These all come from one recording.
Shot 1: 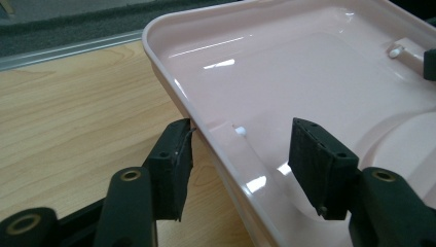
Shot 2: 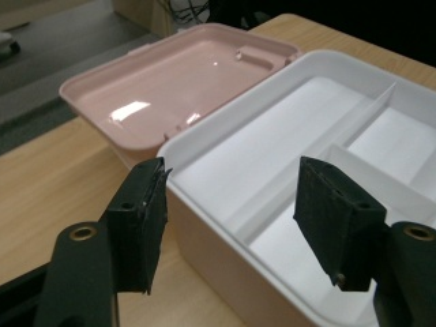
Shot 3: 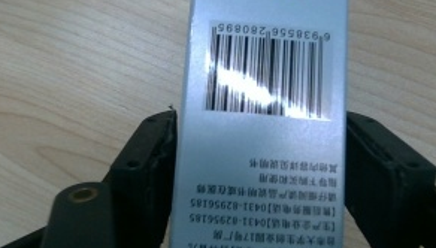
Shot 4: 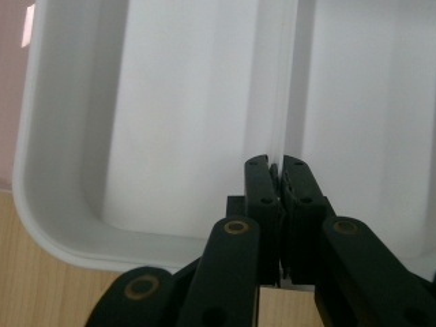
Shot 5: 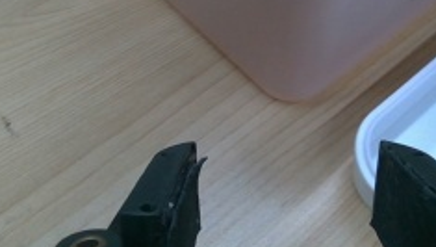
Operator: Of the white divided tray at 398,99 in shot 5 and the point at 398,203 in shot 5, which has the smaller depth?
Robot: the point at 398,203 in shot 5
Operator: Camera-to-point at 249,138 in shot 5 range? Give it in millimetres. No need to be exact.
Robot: 200 mm
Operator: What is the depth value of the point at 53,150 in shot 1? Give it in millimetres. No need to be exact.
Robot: 187 mm
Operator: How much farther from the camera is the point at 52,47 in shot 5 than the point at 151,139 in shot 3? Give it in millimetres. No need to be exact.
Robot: 154 mm
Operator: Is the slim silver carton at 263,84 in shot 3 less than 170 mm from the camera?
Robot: yes
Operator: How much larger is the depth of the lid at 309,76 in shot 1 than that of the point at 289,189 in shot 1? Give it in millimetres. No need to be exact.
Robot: 63 mm
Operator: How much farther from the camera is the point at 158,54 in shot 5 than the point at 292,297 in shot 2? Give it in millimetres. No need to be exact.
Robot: 87 mm
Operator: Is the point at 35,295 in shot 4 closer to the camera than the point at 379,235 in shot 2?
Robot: no
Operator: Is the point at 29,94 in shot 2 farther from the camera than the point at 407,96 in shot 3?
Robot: yes
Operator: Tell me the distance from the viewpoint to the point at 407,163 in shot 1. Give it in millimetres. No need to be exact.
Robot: 136 mm
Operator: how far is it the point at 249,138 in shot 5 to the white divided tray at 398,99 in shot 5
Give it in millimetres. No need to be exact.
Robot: 71 mm
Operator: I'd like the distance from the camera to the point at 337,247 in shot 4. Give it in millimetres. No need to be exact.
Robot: 63 mm
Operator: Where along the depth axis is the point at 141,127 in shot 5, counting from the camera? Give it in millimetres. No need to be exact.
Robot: 208 mm
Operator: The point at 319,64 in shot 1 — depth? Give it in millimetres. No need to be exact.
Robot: 189 mm
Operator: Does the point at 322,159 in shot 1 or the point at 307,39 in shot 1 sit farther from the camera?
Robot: the point at 307,39 in shot 1
